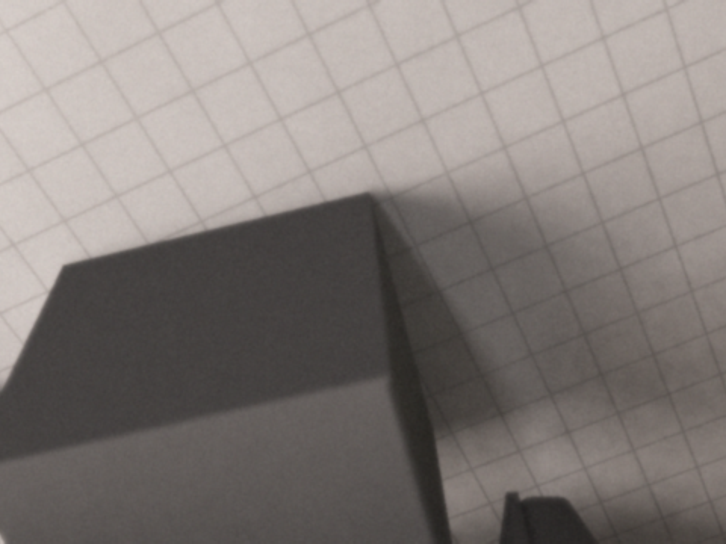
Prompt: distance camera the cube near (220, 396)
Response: About 0.095 m.

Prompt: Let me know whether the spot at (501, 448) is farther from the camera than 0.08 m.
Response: yes

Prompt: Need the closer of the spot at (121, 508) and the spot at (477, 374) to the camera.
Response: The spot at (121, 508), it seems.

